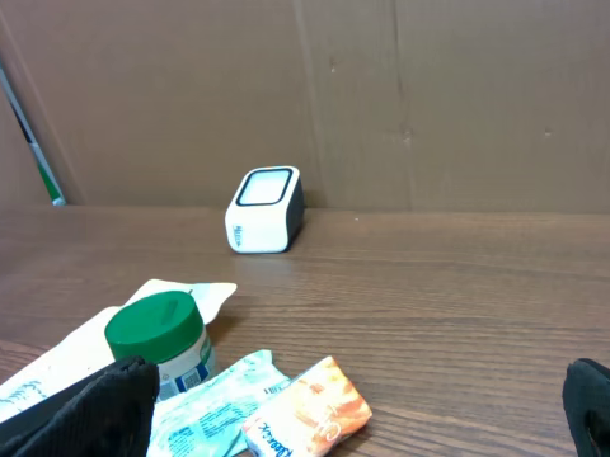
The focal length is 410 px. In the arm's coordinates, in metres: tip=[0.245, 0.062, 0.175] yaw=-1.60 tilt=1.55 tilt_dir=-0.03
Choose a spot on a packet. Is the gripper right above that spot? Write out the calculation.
Packet: at (317, 413)
Spot straight below the gripper: below the picture
Error right in the picture ≈ -0.053 m
Error up in the picture ≈ 0.123 m
Picture right, in the arm's axes = (cos(yaw), sin(yaw)) = (cos(-1.60), sin(-1.60)) = (-0.029, -1.000)
Picture up, in the arm's axes = (-sin(yaw), cos(yaw)) = (1.000, -0.029)
Move = error right × picture right + error up × picture up = -0.053 × (-0.029, -1.000) + 0.123 × (1.000, -0.029) = (0.125, 0.049) m
Target = tip + move = (0.245, 0.062) + (0.125, 0.049) = (0.370, 0.111) m
Distance to move = √(0.125² + 0.049²) = 0.134 m
Lined up (within 0.02 m)? 0.134 ≥ 0.02, so no
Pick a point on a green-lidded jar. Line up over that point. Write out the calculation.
Green-lidded jar: at (156, 329)
Spot straight below the gripper: below the picture
Error right in the picture ≈ -0.169 m
Error up in the picture ≈ 0.166 m
Picture right, in the arm's axes = (cos(yaw), sin(yaw)) = (cos(-1.60), sin(-1.60)) = (-0.029, -1.000)
Picture up, in the arm's axes = (-sin(yaw), cos(yaw)) = (1.000, -0.029)
Move = error right × picture right + error up × picture up = -0.169 × (-0.029, -1.000) + 0.166 × (1.000, -0.029) = (0.171, 0.164) m
Target = tip + move = (0.245, 0.062) + (0.171, 0.164) = (0.416, 0.226) m
Distance to move = √(0.171² + 0.164²) = 0.237 m
Lined up before the move (within 0.02 m)? 0.237 ≥ 0.02, so no
